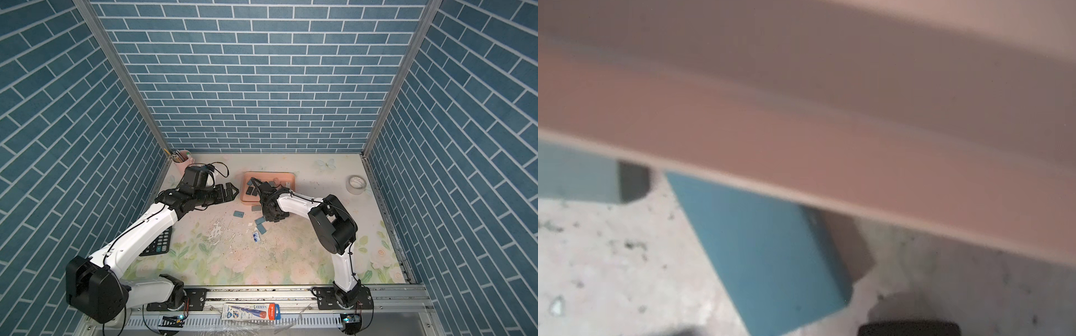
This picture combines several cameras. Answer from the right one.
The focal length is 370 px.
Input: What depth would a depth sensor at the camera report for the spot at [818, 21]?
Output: Roughly 85 mm from the viewpoint.
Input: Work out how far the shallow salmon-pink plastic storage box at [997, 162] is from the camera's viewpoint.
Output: It's 79 mm away.
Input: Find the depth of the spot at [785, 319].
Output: Somewhere near 90 mm.
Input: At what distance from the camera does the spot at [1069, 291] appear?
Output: It's roughly 81 mm from the lens.
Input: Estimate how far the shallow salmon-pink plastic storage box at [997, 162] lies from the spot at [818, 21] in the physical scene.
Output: I get 50 mm.
